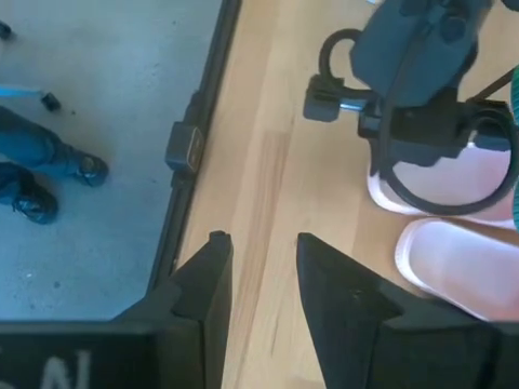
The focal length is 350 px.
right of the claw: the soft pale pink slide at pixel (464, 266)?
Yes.

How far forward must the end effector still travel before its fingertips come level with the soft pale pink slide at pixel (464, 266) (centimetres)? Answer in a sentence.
The axial distance from the jaws to the soft pale pink slide at pixel (464, 266) is 22.8 centimetres.

